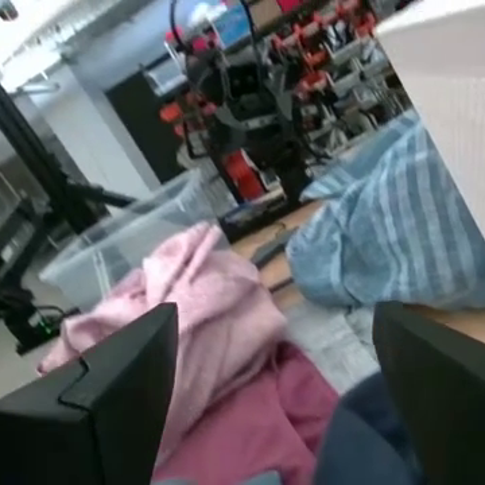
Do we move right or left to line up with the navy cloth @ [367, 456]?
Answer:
Pretty sure it's right.
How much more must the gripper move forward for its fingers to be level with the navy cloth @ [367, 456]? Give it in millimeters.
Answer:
Around 78mm forward.
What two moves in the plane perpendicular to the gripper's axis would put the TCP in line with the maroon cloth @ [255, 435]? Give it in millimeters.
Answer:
It's 5mm right and 173mm down.
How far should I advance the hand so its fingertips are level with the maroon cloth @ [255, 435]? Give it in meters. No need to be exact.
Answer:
It's 0.14m.
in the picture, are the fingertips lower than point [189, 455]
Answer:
No.
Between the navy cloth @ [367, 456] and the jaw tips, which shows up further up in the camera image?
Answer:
In the camera image, the jaw tips appear further up.
